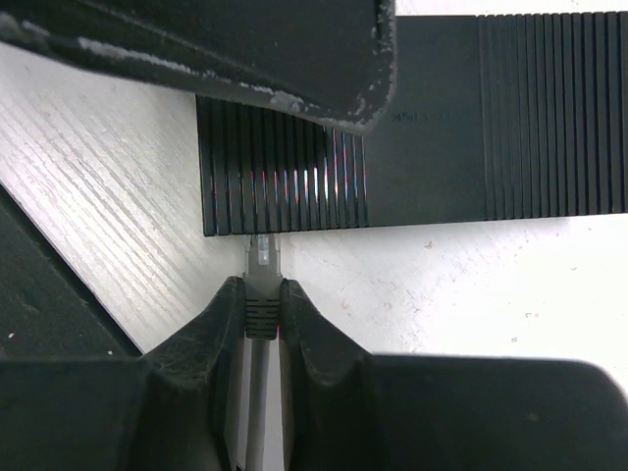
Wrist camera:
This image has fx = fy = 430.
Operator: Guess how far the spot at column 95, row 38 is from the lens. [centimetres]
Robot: 4.7 centimetres
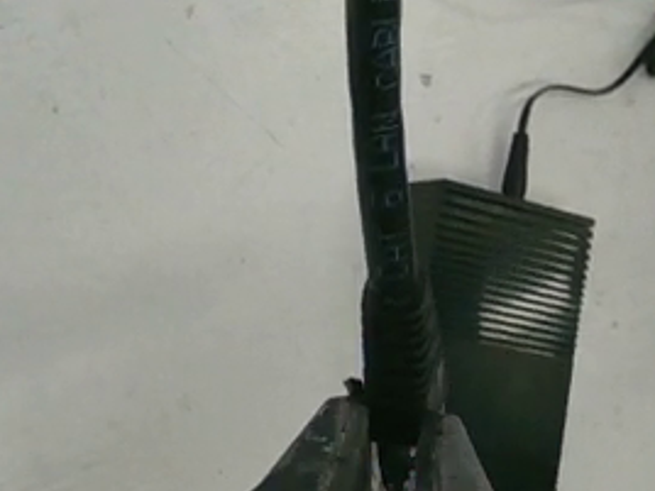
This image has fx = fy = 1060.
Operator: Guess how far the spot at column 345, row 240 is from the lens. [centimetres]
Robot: 35.5 centimetres
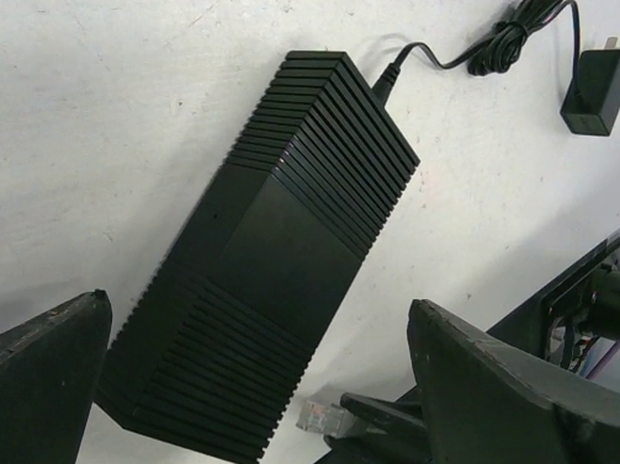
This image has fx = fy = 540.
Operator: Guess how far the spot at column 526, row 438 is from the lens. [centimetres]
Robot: 7.9 centimetres
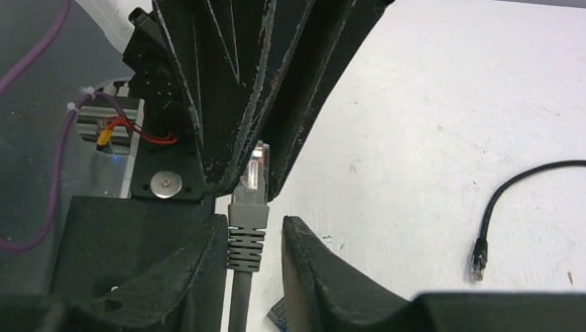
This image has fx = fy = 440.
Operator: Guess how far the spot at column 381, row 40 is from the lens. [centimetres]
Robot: 56.1 centimetres
